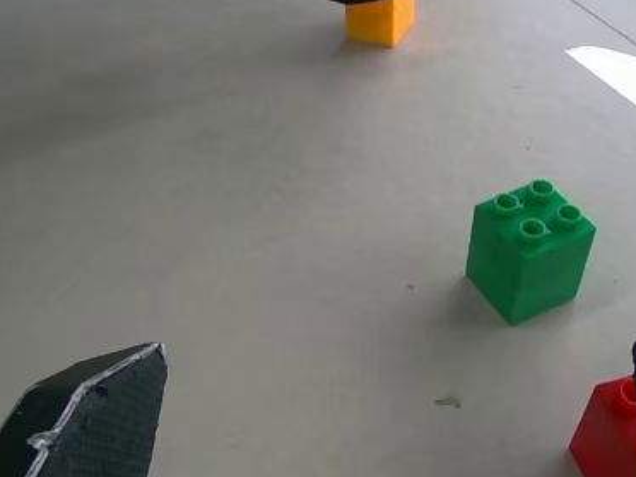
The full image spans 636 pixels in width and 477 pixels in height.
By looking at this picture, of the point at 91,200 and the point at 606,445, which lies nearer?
the point at 606,445

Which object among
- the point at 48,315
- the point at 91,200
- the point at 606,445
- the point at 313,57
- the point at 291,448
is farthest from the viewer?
the point at 313,57

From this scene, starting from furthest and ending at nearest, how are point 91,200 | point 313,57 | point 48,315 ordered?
1. point 313,57
2. point 91,200
3. point 48,315

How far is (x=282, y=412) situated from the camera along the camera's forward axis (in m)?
0.22

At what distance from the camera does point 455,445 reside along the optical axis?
207 mm

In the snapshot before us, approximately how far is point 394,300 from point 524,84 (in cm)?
16.0

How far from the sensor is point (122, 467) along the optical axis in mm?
82

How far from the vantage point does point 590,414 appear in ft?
0.61

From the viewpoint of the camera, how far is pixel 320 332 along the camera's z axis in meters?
0.24

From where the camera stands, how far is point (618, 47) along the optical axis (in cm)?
36.8

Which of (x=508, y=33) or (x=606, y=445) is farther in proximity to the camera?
(x=508, y=33)

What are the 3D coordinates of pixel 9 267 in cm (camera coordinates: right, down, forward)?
(-12.5, 1.2, 27.7)

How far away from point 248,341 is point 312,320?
24 millimetres

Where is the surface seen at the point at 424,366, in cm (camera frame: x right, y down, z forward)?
(3.7, 4.4, 22.9)

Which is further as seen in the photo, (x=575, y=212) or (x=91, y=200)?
(x=91, y=200)

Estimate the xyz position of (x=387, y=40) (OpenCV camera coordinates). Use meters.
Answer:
(0.038, -0.109, 0.378)

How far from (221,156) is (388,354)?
13.5cm

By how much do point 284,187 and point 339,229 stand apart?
0.04m

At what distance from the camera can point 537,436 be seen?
0.21 meters

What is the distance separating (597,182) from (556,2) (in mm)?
164

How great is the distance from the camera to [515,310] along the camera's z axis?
234 mm

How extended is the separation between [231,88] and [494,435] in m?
0.23

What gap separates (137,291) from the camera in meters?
0.26
